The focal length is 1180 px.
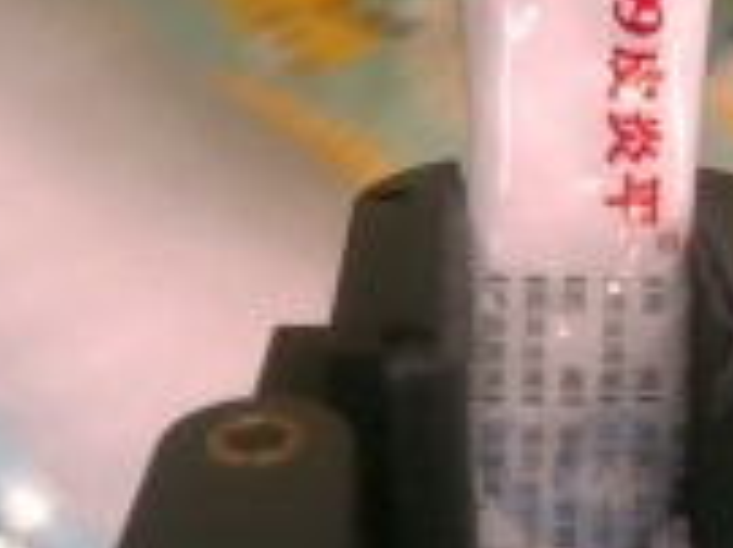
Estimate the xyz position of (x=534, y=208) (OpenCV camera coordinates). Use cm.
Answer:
(1.3, -0.5, 8.8)

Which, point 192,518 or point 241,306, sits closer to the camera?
point 192,518

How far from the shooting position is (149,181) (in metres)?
0.23

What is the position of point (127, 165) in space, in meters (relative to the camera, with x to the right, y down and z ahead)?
(-0.044, -0.020, 0.230)

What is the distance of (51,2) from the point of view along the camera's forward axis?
0.24 metres

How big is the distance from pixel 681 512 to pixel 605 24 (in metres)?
0.04

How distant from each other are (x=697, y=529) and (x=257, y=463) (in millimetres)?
39

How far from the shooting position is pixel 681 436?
9.5 cm

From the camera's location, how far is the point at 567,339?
0.301ft

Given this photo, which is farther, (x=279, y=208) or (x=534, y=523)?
(x=279, y=208)

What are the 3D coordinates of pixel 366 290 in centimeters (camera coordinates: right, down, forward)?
(0.0, 0.1, 9.0)

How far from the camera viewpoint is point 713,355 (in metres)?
0.09

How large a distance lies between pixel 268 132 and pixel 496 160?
0.496 feet

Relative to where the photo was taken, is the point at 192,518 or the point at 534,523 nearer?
the point at 192,518

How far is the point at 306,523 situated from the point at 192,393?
150 millimetres

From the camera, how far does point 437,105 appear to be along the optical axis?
19.7 centimetres

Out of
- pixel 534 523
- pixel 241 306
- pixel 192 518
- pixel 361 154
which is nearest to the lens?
pixel 192 518

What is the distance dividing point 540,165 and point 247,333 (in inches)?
5.52

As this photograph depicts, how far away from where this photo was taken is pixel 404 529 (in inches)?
3.24

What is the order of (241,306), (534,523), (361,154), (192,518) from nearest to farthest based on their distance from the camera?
1. (192,518)
2. (534,523)
3. (361,154)
4. (241,306)

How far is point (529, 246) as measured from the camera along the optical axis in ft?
0.29

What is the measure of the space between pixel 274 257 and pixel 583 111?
0.14 metres

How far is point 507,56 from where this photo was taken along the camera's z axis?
8.7cm
